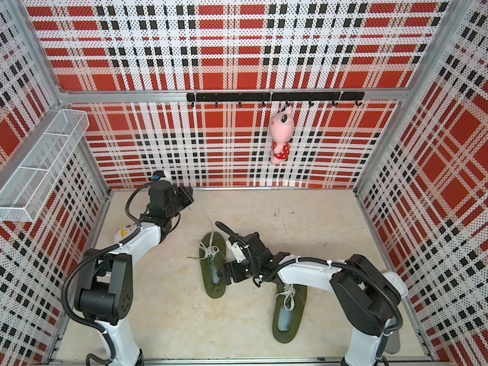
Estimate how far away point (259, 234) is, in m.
0.807
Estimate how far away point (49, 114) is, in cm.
87.1
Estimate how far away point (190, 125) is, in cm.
103.3
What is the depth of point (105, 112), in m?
0.977
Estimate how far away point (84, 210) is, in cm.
111.2
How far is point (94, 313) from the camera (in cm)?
50.6
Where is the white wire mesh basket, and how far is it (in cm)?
(19, 200), 69.3 cm
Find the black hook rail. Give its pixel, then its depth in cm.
(334, 97), 90.8 cm
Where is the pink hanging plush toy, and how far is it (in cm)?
(281, 120), 91.9 cm
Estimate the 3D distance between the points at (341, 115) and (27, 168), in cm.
104.6
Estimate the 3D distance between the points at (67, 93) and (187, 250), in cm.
68.9
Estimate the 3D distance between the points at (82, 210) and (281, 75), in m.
0.908
